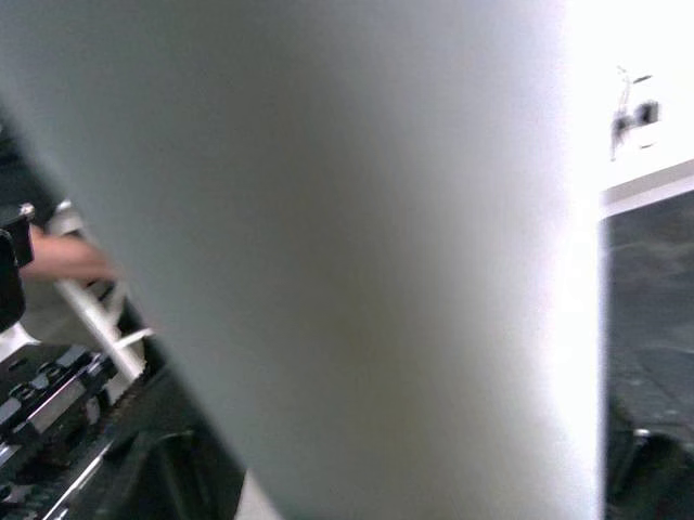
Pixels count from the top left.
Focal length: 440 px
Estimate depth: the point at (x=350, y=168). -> That's 4.3cm.
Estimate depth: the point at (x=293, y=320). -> That's 5.3cm.
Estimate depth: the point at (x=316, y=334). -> That's 5.3cm.
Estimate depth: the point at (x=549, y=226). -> That's 4.9cm.
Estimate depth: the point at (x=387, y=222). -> That's 4.5cm.
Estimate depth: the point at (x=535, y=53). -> That's 4.2cm.
